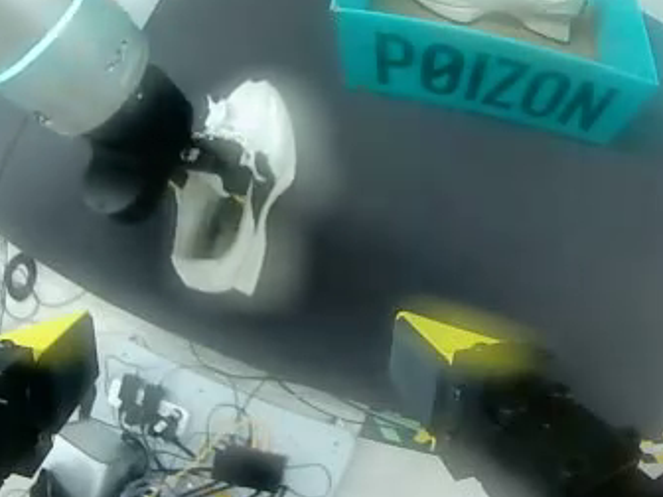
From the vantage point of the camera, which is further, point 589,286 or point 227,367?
point 227,367

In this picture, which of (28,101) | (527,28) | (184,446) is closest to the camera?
(28,101)

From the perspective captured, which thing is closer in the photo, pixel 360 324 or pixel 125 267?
pixel 360 324

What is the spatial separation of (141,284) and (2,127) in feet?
1.634

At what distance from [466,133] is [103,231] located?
0.536m

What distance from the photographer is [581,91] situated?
0.406 m

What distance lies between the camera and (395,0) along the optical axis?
0.558 metres

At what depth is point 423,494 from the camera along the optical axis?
1.067 meters

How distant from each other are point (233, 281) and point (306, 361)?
132 millimetres

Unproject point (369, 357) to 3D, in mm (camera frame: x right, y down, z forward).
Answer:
(49, 131, 486)

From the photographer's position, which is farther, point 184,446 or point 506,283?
point 184,446

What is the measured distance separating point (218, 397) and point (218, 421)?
2.85 inches

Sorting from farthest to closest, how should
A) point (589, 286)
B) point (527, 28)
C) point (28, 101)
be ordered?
point (527, 28)
point (589, 286)
point (28, 101)

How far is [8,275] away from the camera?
4.578 feet

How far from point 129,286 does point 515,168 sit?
0.547 m

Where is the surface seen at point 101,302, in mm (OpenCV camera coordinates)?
(-762, 212, 1256)

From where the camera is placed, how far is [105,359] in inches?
46.06

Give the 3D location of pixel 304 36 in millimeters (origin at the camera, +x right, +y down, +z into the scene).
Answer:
(-33, -322, 578)

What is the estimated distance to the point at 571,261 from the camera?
18.78 inches

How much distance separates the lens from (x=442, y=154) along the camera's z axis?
1.708ft

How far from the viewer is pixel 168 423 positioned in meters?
1.089

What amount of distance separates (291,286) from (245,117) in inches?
8.60

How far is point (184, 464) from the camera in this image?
3.518 feet
